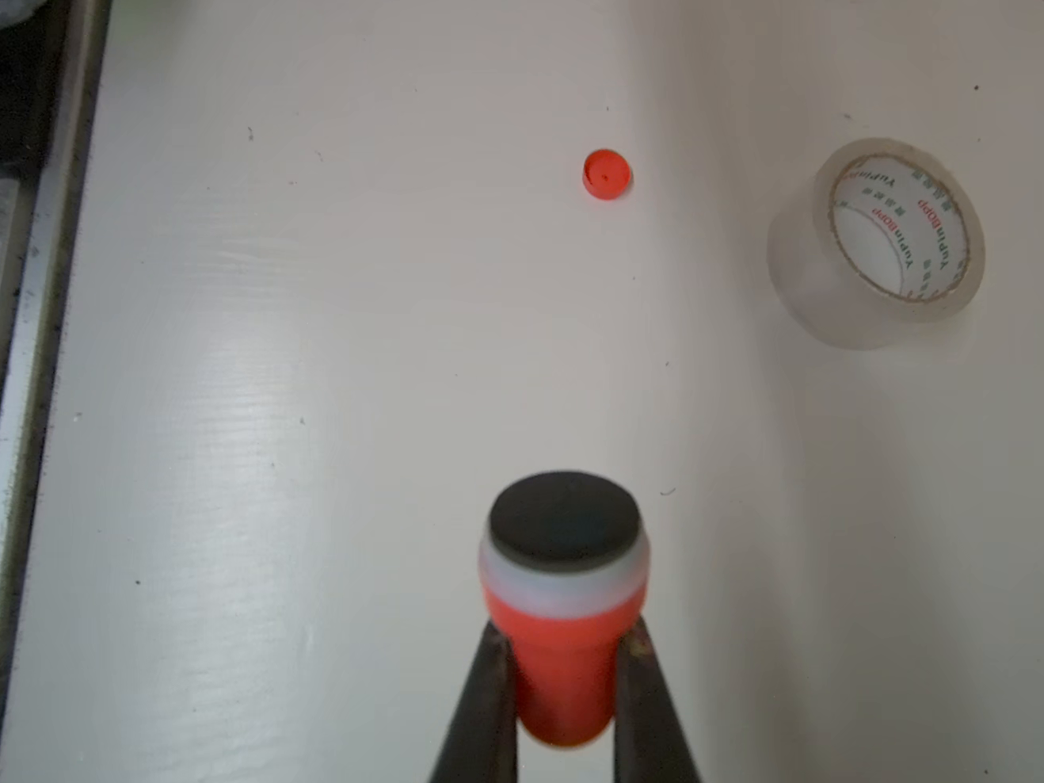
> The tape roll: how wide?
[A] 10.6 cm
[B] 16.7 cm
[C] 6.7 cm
[A] 10.6 cm
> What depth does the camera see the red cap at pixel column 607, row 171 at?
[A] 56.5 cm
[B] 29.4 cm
[B] 29.4 cm
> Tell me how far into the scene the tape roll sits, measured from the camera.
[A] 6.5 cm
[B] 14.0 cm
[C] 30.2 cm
[C] 30.2 cm
